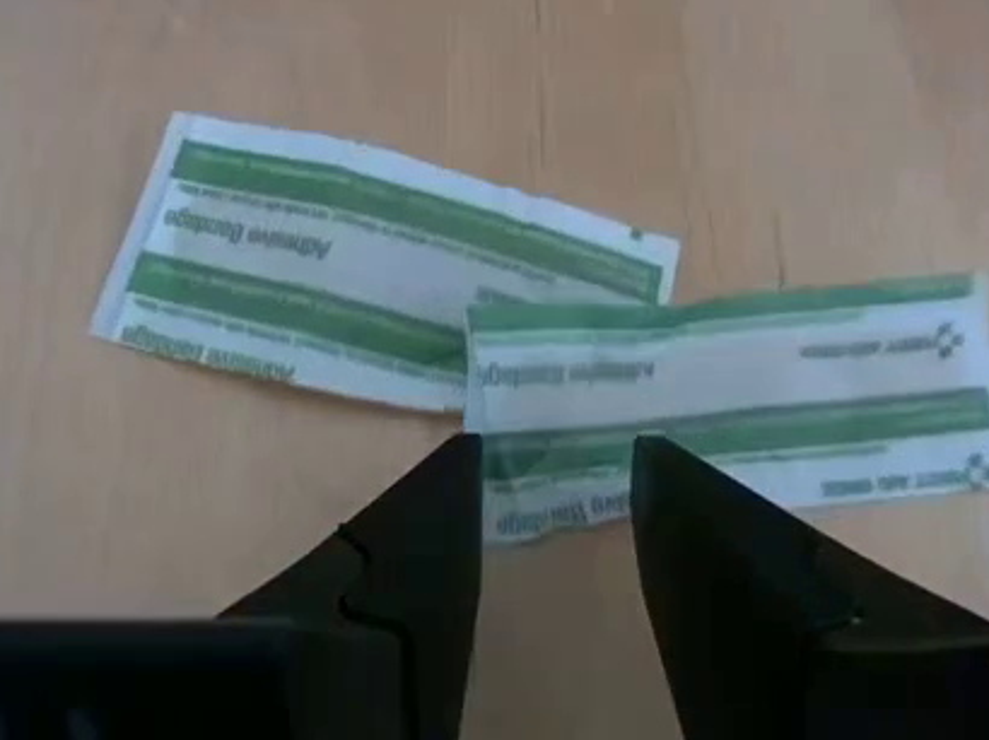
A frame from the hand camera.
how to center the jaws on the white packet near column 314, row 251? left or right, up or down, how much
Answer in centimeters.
Left by 3.8 cm / up by 2.6 cm
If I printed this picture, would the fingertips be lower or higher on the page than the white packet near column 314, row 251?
Lower
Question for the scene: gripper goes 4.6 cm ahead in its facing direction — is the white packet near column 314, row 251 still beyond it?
No
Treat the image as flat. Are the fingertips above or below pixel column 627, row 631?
Above
